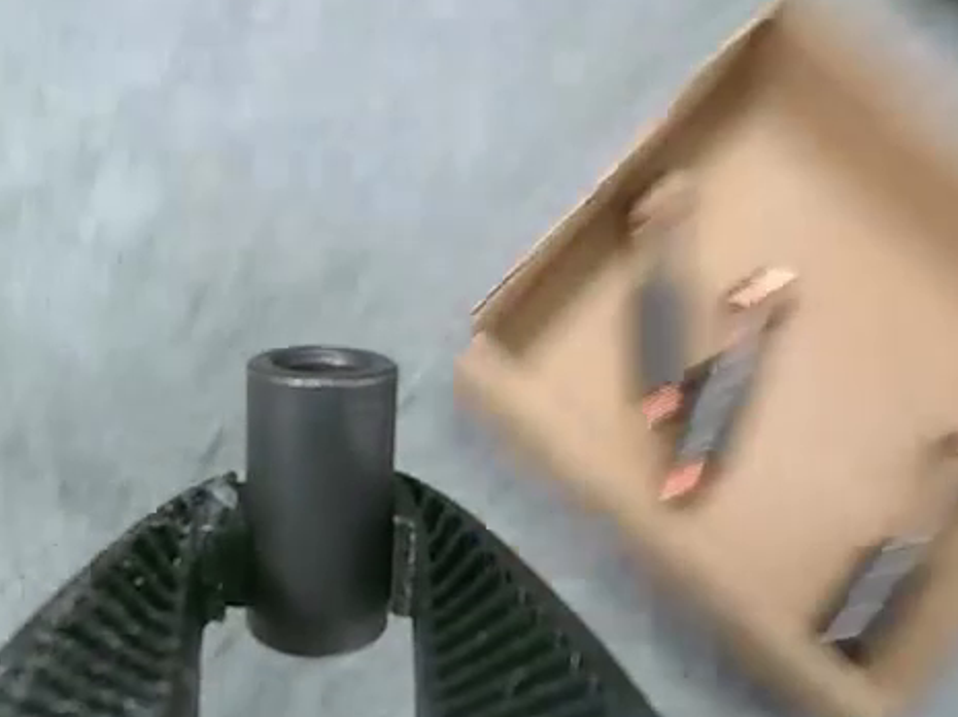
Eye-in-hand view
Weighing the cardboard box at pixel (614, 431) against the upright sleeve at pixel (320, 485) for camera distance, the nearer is the upright sleeve.
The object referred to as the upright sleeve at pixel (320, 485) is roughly 4.2 cm long.
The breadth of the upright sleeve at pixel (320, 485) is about 2.0 cm.
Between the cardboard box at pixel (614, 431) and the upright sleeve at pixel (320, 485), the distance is 19.0 cm.
